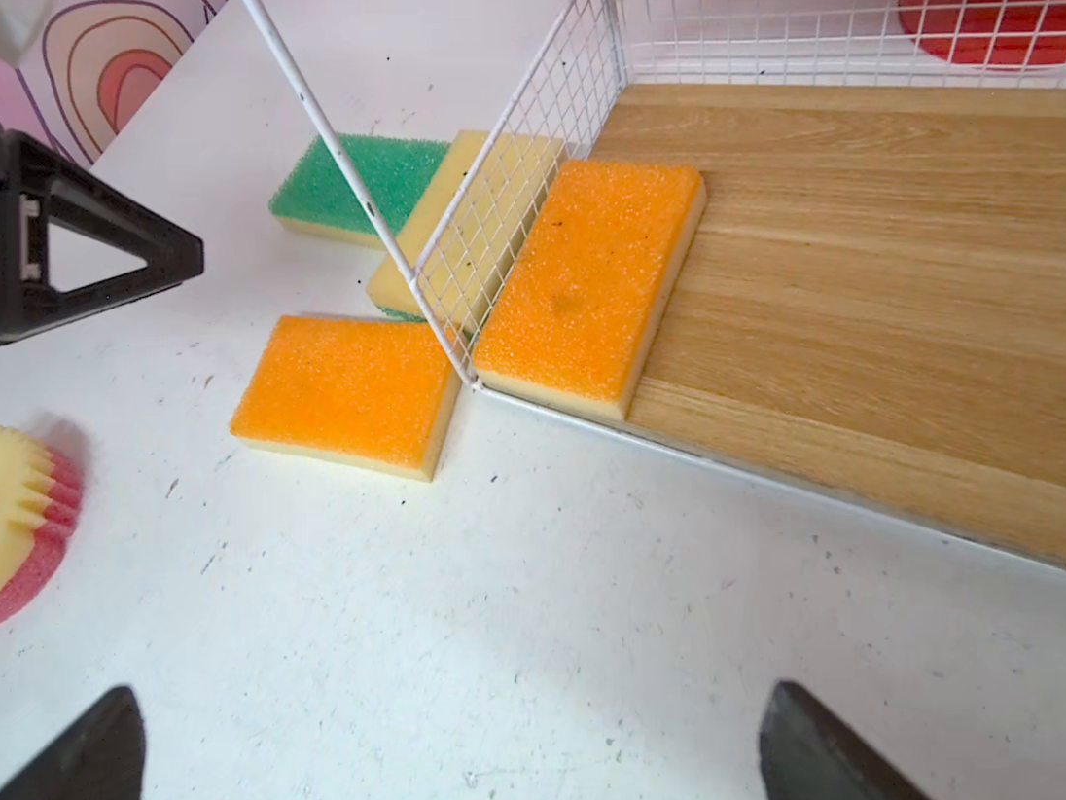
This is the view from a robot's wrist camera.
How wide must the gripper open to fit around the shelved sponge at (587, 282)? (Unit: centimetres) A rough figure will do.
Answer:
7 centimetres.
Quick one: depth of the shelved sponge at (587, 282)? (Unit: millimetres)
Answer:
286 millimetres.
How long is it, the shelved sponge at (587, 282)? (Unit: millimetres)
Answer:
118 millimetres.
